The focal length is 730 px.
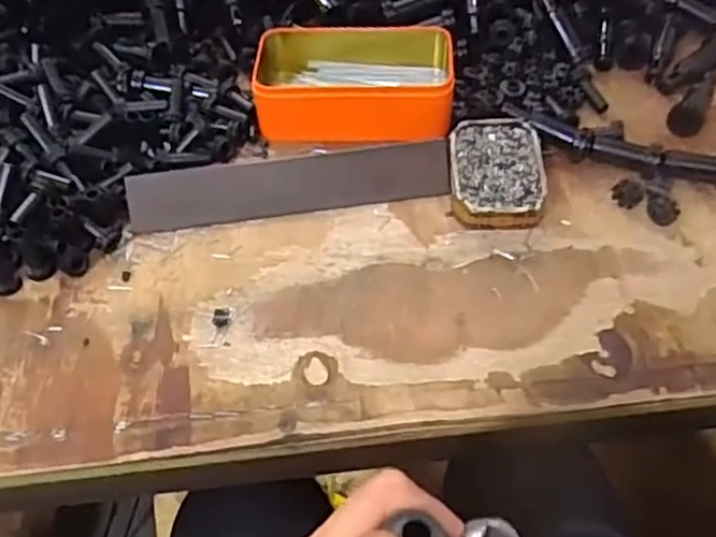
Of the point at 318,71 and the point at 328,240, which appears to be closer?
the point at 328,240

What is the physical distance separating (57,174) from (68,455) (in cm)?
19.2

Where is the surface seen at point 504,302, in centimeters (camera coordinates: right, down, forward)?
(9.1, 2.1, 44.8)

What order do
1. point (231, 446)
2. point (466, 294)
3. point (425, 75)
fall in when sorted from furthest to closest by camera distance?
point (425, 75), point (466, 294), point (231, 446)

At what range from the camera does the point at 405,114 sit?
51.9 centimetres

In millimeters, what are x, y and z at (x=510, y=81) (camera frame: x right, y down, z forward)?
(113, -139, 537)

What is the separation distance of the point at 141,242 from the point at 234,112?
0.419 feet

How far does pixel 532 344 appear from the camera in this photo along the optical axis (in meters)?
0.429

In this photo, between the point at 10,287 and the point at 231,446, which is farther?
the point at 10,287

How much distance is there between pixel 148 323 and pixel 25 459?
0.101 metres

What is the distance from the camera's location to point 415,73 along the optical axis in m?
0.558

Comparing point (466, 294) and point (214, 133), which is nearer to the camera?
point (466, 294)

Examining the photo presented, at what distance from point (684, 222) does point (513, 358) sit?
0.519 feet

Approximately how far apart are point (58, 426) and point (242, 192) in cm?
18.9

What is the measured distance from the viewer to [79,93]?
1.775ft

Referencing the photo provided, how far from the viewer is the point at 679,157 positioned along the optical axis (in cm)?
48.2

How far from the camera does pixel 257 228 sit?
0.492 meters

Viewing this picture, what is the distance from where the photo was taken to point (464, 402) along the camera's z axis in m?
0.407

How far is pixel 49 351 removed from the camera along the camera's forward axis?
436mm

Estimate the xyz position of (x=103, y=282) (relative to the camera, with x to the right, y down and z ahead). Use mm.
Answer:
(-163, 9, 467)

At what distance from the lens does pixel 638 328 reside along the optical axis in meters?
0.429

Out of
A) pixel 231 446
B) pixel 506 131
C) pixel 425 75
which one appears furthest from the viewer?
pixel 425 75

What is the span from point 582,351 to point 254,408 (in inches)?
7.55
